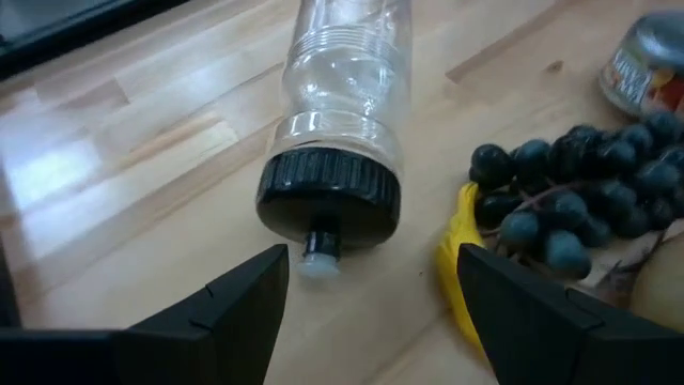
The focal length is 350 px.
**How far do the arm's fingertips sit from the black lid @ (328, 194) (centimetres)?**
3.7

